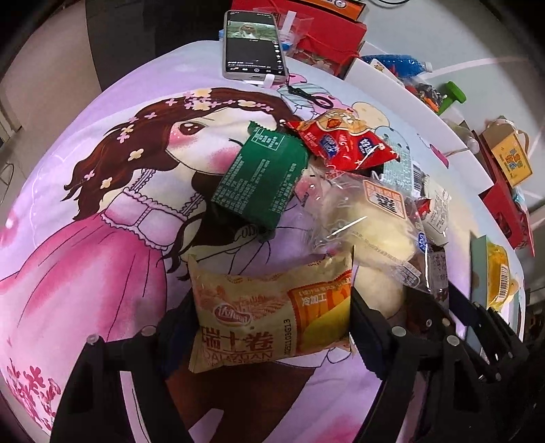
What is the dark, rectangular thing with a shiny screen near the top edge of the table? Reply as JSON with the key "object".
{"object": "smartphone"}
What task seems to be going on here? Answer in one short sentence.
A gripper seems to be picking up or handling a wrapped item on a table.
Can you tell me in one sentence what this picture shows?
A black gripper is at a shiny orange-gold wrapped item on a table covered with a pink and purple cartoon print, with other packets, a green block and a phone nearby.
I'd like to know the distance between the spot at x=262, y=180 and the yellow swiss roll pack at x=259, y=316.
around 7.7 centimeters
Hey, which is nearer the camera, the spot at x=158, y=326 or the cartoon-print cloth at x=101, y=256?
the spot at x=158, y=326
